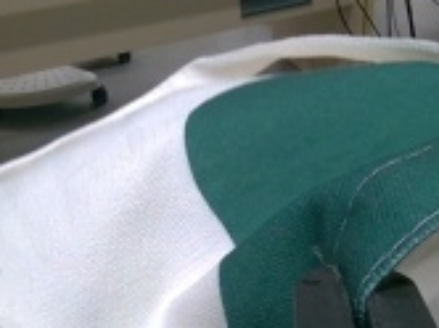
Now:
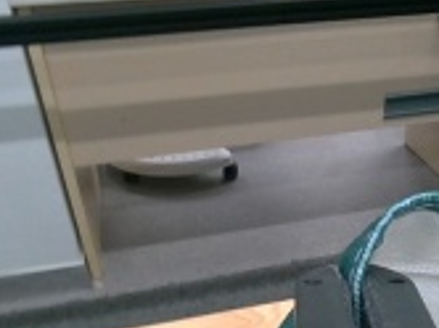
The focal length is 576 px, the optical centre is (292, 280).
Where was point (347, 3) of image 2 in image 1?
out of view
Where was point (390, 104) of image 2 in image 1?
[245, 1]
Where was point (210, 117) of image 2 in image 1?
[61, 29]
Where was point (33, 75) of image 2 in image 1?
out of view
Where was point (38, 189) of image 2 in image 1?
out of view
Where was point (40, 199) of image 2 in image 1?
out of view
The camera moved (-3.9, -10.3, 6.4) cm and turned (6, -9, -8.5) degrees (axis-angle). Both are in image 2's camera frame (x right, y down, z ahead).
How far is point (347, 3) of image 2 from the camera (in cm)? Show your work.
Same point in image 1: out of view, so can't triangulate
Estimated depth: about 104.5 cm
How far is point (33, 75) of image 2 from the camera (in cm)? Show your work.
Same point in image 1: out of view, so can't triangulate
Estimated depth: about 120.8 cm
